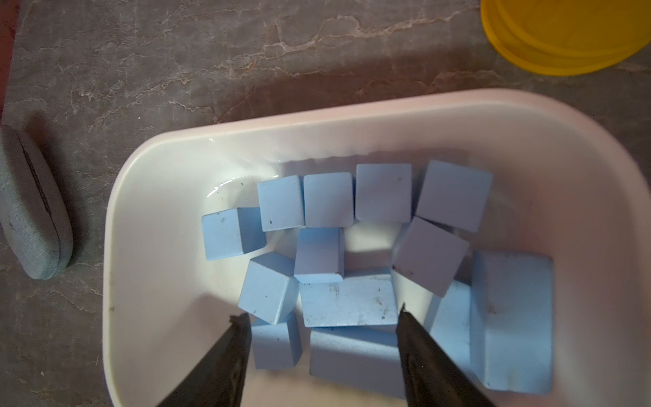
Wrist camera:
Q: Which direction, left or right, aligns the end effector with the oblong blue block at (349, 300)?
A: Right.
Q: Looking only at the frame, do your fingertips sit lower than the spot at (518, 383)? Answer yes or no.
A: No.
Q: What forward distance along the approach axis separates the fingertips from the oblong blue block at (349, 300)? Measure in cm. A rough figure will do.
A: 4 cm.
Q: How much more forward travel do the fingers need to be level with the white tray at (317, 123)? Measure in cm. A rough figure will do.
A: 4 cm.
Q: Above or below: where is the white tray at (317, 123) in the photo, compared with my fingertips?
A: Above.
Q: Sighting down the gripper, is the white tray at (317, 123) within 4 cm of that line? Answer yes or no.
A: No.
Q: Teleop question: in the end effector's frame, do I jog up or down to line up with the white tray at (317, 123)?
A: Up.
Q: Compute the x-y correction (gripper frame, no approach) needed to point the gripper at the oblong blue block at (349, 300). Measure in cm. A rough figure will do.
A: 2 cm right, then 3 cm down.
